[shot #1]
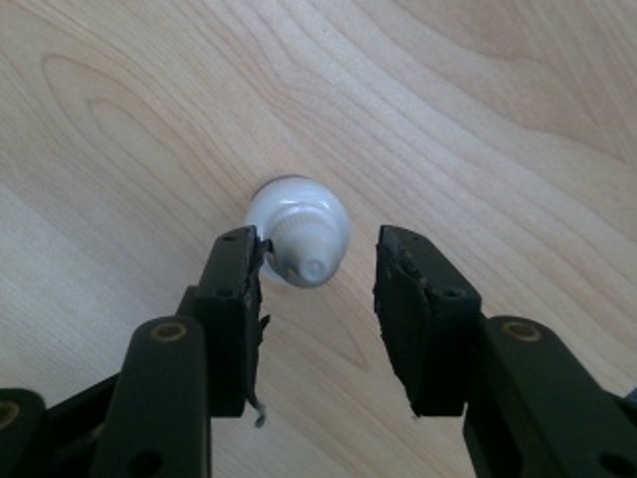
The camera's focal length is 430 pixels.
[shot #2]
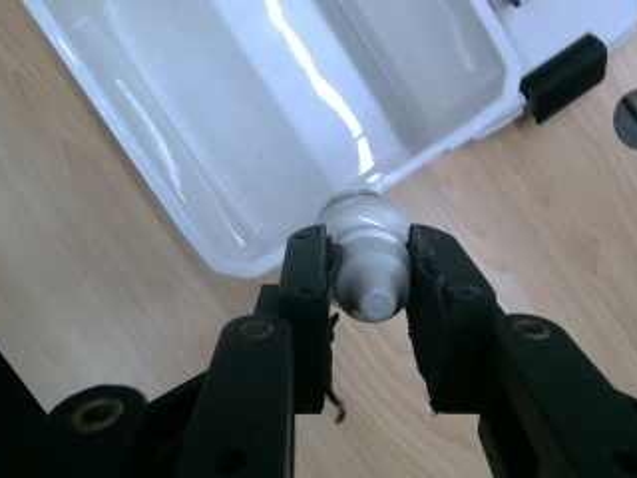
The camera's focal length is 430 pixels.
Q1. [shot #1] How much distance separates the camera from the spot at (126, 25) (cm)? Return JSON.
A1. {"answer_cm": 14.6}

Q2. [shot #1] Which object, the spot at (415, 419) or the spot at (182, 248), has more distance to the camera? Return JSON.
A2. {"answer": "spot at (415, 419)"}

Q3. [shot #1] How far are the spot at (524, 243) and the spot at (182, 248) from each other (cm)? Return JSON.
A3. {"answer_cm": 13.8}

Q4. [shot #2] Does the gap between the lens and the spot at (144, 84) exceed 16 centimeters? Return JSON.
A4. {"answer": true}

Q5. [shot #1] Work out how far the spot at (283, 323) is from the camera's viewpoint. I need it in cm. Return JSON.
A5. {"answer_cm": 17.8}

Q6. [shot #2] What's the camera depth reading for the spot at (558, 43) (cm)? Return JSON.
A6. {"answer_cm": 31.2}

